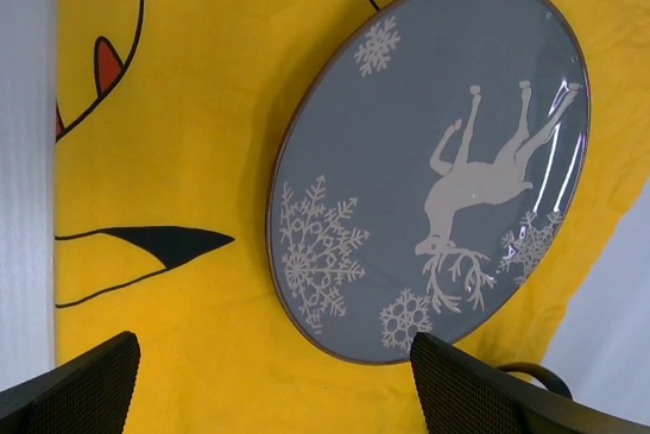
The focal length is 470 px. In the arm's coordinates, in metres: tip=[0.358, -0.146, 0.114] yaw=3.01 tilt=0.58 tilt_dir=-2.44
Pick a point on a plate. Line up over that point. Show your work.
Plate: pixel (431, 152)
Going straight down, the gripper lands at: (196, 243)
Error right in the image ≈ 0.132 m
Error up in the image ≈ 0.035 m
Image right, in the arm's axes = (cos(yaw), sin(yaw)) = (cos(3.01), sin(3.01)) = (-0.991, 0.131)
Image up, in the arm's axes = (-sin(yaw), cos(yaw)) = (-0.131, -0.991)
Move = error right × image right + error up × image up = 0.132 × (-0.991, 0.131) + 0.035 × (-0.131, -0.991) = (-0.135, -0.017) m
Target = tip + move = (0.358, -0.146) + (-0.135, -0.017) = (0.223, -0.163) m
Distance to move = √((-0.135)² + (-0.017)²) = 0.136 m
Lined up to begin with (within 0.02 m)? 0.136 ≥ 0.02, so no
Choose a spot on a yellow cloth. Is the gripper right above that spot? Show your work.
Yellow cloth: pixel (252, 425)
Going straight down, the gripper lands at: (196, 243)
Error right in the image ≈ 0.027 m
Error up in the image ≈ -0.132 m
Image right, in the arm's axes = (cos(yaw), sin(yaw)) = (cos(3.01), sin(3.01)) = (-0.991, 0.131)
Image up, in the arm's axes = (-sin(yaw), cos(yaw)) = (-0.131, -0.991)
Move = error right × image right + error up × image up = 0.027 × (-0.991, 0.131) + (-0.132) × (-0.131, -0.991) = (-0.009, 0.134) m
Target = tip + move = (0.358, -0.146) + (-0.009, 0.134) = (0.349, -0.012) m
Distance to move = √((-0.009)² + 0.134²) = 0.134 m
Lined up (within 0.02 m)? 0.134 ≥ 0.02, so no
